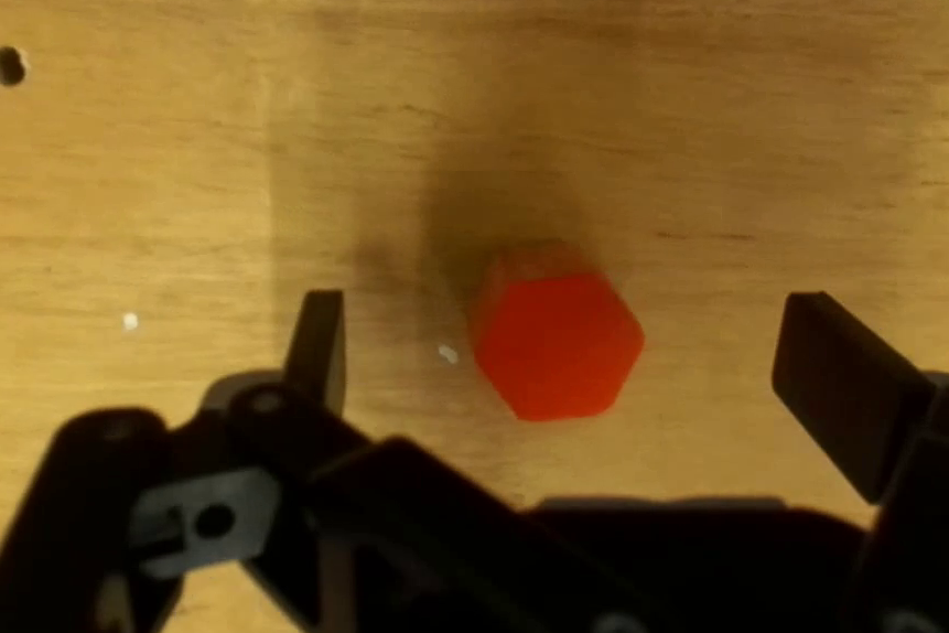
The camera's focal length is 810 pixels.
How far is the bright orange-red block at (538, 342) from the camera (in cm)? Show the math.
Physical span ≈ 3.5 cm
Endpoints: (490, 380), (611, 287)
Span in the image = sqrt((611 - 490)^2 + (380 - 287)^2) = 153 px
Depth = focal length * physical span / span in the image = 810 * 3.5 / 153 = 18.5 cm
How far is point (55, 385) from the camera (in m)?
0.22
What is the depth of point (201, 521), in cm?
11.2
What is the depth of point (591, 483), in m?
0.23
